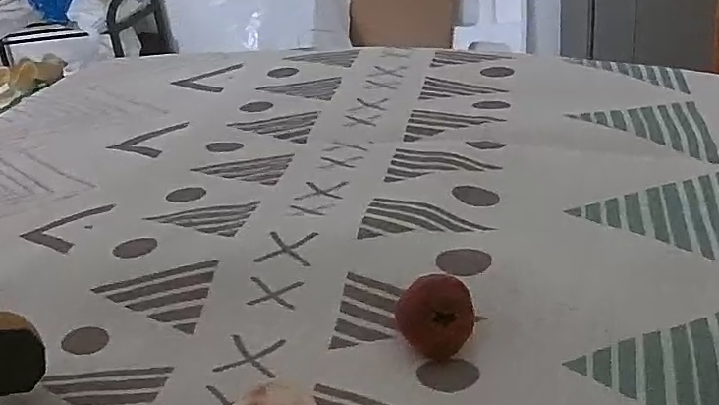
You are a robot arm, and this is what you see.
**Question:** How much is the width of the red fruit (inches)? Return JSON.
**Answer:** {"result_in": 1.0}

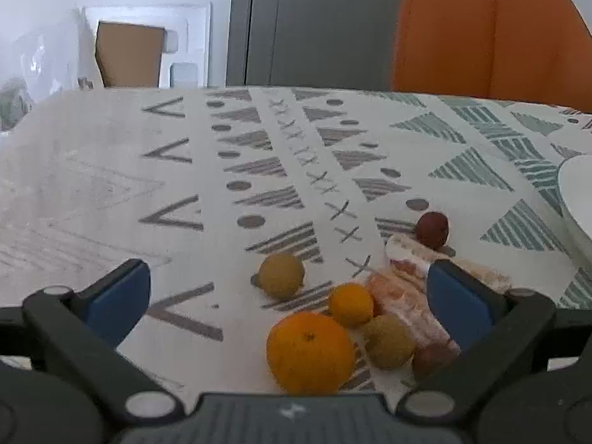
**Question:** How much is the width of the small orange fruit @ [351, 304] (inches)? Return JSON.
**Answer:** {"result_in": 0.9}

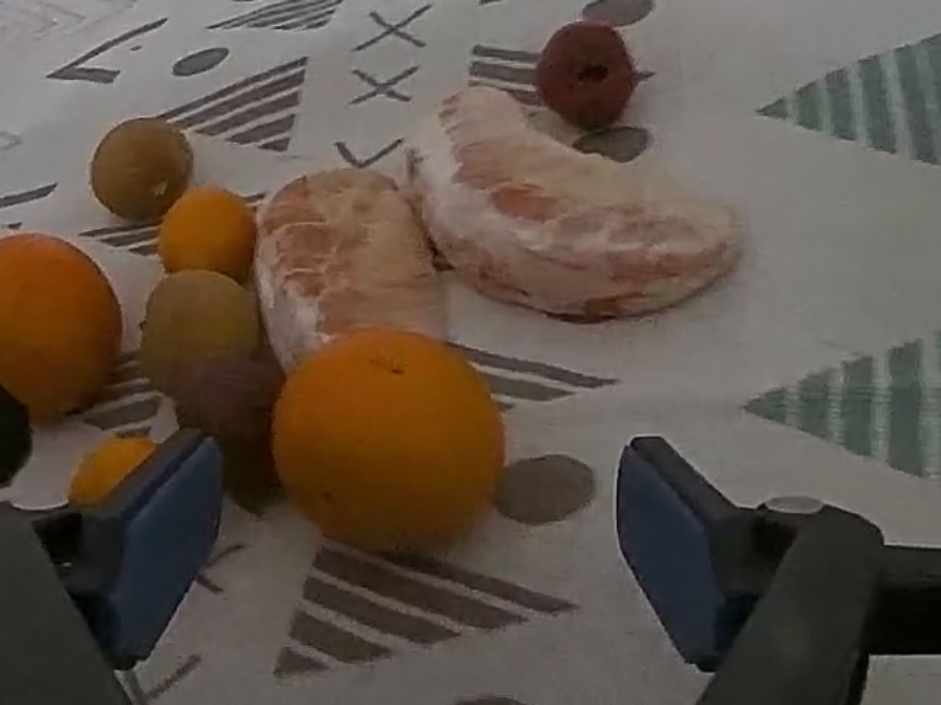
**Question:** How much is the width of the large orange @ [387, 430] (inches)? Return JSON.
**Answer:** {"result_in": 1.5}

